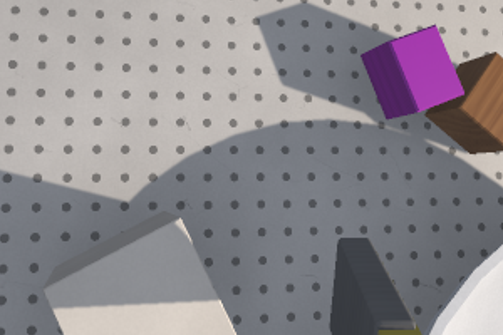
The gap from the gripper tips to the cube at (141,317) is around 0.5 inches.
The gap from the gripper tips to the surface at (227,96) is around 2.9 inches.
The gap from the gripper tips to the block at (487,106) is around 4.9 inches.
